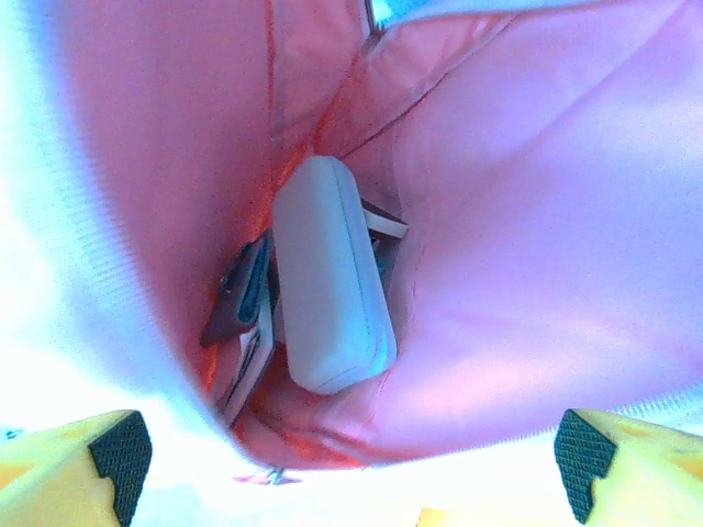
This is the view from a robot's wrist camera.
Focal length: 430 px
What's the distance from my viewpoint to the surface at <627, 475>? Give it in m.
About 0.071 m.

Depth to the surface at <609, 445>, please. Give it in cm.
About 7.6 cm.

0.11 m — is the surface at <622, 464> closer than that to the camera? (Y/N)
Y.

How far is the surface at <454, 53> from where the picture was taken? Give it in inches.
About 10.6 in.

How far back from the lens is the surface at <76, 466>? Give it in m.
About 0.071 m.

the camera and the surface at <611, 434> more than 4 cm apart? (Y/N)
Y.

